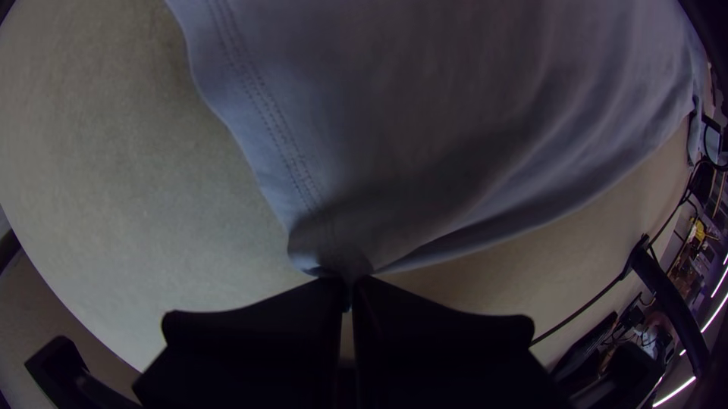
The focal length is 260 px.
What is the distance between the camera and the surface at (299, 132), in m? 0.081 meters.
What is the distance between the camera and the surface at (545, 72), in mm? Depth: 70 millimeters.
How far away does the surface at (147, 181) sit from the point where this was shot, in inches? I'd say 3.5 inches.
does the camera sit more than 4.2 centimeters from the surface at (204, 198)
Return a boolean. true
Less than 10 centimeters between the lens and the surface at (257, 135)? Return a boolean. true
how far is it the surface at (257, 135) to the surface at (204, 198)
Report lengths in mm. Approximately 37 millimeters.
